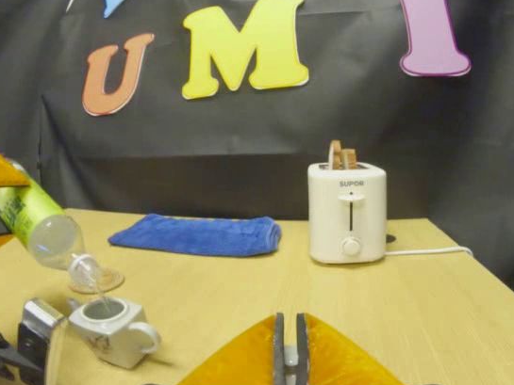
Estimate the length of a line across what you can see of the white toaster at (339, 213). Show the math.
Real size ≈ 12.1 cm
Opposite edges: (308, 213), (386, 213)
Apparent size = 386 - 308 = 78 px
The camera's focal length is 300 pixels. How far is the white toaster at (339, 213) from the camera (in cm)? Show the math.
Depth = focal length × real size / apparent size = 300 × 12.1 / 78 = 46.5 cm
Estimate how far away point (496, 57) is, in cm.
49.7
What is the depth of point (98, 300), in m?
0.211
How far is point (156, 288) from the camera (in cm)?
37.1
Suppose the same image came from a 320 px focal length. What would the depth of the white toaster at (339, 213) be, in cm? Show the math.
Depth = focal length × real size / apparent size = 320 × 12.1 / 78 = 49.6 cm
